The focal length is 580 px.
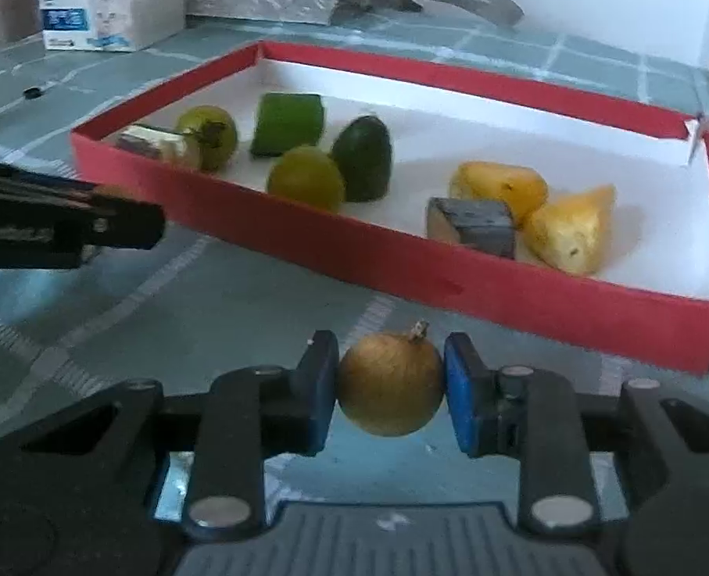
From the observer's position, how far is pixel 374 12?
609 millimetres

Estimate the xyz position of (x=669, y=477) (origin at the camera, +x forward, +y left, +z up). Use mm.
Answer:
(62, -38, -25)

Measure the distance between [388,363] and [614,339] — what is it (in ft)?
0.363

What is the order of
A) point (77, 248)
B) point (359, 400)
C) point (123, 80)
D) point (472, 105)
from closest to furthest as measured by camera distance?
point (359, 400) < point (77, 248) < point (472, 105) < point (123, 80)

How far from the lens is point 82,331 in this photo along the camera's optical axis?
0.209 meters

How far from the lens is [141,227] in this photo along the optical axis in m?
0.188

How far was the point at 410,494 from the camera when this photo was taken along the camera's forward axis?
16.2 centimetres

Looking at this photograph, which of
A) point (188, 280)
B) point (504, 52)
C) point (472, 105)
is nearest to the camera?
point (188, 280)

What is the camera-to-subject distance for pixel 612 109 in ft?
1.060

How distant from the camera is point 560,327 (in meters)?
0.204

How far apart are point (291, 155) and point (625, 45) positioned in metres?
0.655

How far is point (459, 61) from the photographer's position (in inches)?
18.86

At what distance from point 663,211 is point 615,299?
0.128m

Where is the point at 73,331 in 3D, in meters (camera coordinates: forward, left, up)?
(0.208, 0.109, -0.020)

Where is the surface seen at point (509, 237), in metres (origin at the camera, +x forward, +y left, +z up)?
(0.214, -0.058, 0.019)

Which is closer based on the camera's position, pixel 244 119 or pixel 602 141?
pixel 602 141

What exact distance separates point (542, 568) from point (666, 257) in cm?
23.7

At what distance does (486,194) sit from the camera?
0.257 meters

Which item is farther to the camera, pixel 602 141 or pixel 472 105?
pixel 472 105

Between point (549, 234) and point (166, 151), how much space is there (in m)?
0.179

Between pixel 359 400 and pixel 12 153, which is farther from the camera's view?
pixel 12 153

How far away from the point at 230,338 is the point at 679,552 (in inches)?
7.13

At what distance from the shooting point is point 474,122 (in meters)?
0.359
